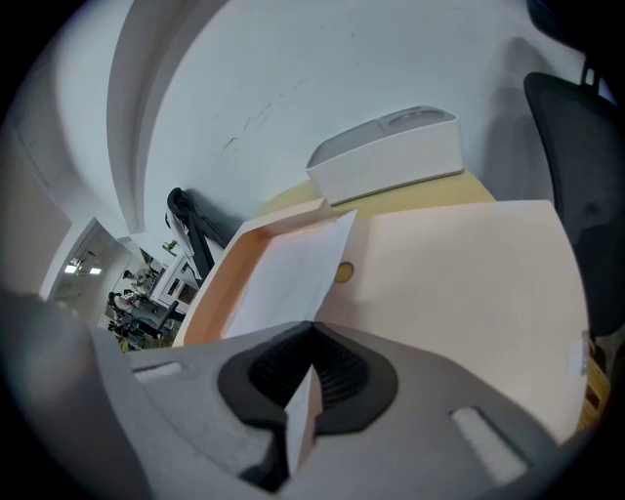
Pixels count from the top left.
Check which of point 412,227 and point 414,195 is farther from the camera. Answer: Point 414,195.
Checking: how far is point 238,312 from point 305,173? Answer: 0.445 m.
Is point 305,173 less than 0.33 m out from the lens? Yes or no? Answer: No.
